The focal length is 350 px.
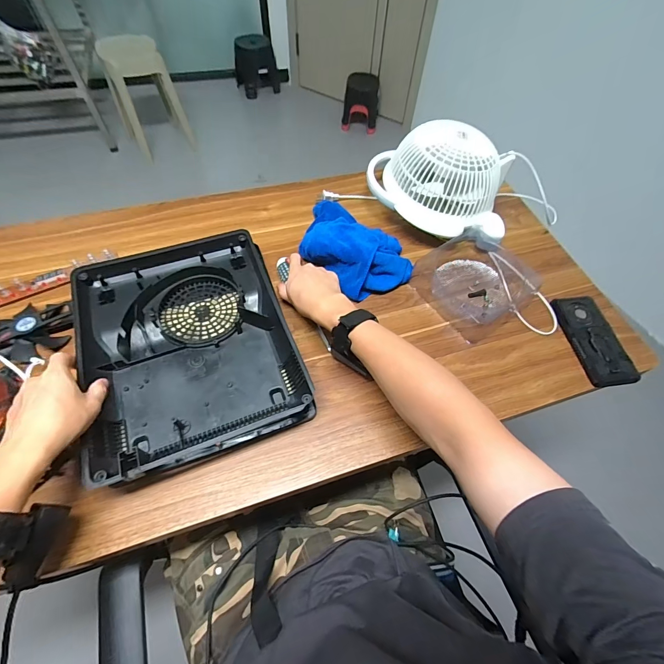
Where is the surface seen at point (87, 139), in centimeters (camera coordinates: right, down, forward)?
(-135.1, -106.1, 205.5)

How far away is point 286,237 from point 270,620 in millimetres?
600

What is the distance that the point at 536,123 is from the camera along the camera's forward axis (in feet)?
2.834

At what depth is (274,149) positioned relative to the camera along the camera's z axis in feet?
7.677

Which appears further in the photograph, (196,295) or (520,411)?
(196,295)

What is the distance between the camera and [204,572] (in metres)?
0.534

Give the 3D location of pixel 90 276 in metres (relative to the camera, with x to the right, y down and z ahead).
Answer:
(-0.370, -0.084, 0.562)

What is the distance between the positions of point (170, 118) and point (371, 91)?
4.086ft

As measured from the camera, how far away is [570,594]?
70.7 centimetres

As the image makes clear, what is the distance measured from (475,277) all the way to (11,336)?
759 mm

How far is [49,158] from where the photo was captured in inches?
81.34

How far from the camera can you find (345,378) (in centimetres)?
53.1

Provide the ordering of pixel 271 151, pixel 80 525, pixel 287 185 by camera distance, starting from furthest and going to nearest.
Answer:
pixel 271 151 > pixel 287 185 > pixel 80 525

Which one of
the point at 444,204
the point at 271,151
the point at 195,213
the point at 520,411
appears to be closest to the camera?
the point at 520,411

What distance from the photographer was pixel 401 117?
2.427 m

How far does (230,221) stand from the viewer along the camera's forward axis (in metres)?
0.710

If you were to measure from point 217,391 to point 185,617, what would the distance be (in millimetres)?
353

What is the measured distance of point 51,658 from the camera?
648 millimetres

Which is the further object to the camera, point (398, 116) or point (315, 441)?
point (398, 116)

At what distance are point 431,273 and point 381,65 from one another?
2365mm

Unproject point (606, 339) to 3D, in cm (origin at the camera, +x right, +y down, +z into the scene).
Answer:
(45.2, 1.3, 56.2)

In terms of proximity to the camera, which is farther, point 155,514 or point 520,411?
point 520,411

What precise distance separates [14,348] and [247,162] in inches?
76.33
